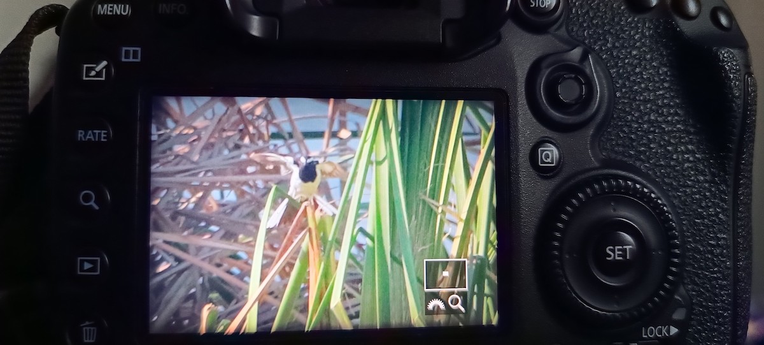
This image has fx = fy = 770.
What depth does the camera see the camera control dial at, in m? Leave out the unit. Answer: 0.138
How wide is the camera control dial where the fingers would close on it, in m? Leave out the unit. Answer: 0.027
